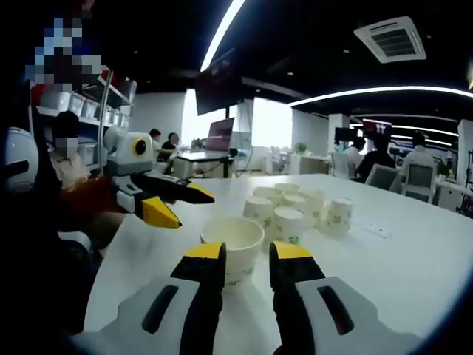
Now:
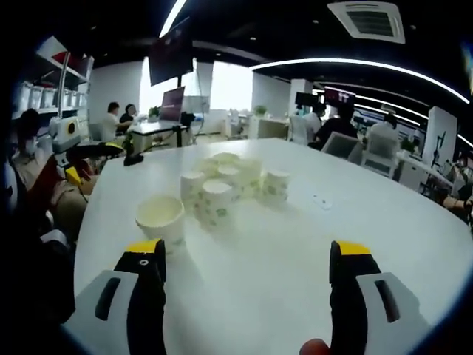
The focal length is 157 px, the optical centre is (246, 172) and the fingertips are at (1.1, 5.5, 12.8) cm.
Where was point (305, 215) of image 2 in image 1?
[366, 245]
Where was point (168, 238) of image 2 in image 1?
[241, 265]
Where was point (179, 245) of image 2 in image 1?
[249, 274]
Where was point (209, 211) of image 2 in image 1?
[281, 238]
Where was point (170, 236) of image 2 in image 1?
[244, 262]
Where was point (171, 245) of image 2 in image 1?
[241, 274]
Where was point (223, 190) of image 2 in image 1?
[296, 216]
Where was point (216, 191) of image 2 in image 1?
[291, 217]
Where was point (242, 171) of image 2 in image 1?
[307, 200]
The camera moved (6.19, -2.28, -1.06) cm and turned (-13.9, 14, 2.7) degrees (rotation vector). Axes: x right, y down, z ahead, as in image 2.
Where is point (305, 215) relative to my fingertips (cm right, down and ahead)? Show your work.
Match in image 1: (366, 245)
Lens distortion: too large to triangulate
Depth ≈ 34.3 cm
Right of the camera ≈ 14.1 cm
Down from the camera ≈ 10.3 cm
From the fingertips = (right, down, depth) − fingertips = (14.1, 10.3, 34.3) − (1.1, 5.5, 12.8) = (13.0, 4.8, 21.5) cm
Between the fingers? no
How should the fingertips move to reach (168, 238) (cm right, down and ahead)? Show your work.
Match in image 1: (241, 265)
Lens distortion: too large to triangulate
Depth ≈ 17.3 cm
Right of the camera ≈ -10.1 cm
Down from the camera ≈ 8.7 cm
From the fingertips = (right, down, depth) − fingertips = (-10.1, 8.7, 17.3) − (1.1, 5.5, 12.8) = (-11.2, 3.2, 4.5) cm
Between the fingers? no
